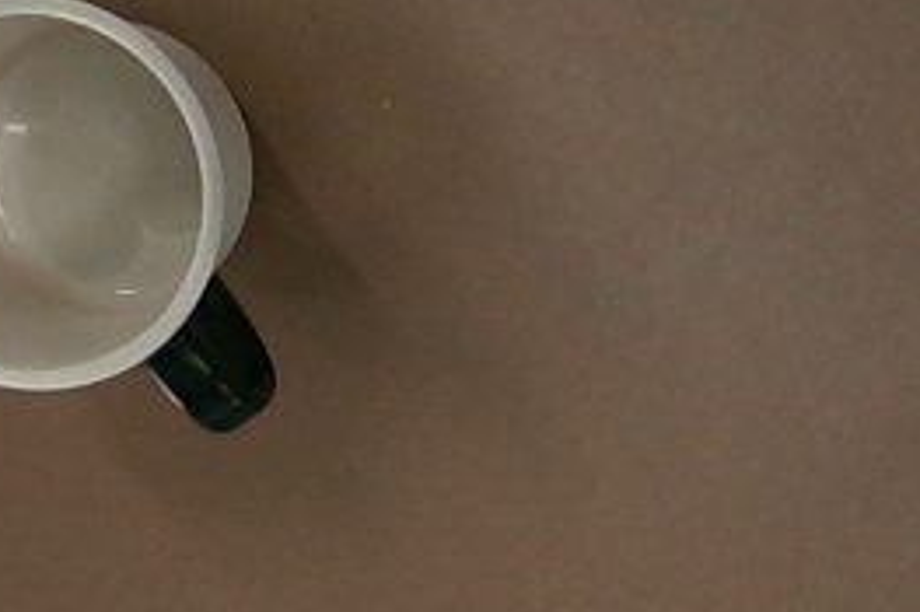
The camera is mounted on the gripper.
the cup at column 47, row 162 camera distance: 41 centimetres
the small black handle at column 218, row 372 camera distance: 35 centimetres
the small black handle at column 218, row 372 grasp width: 3 centimetres
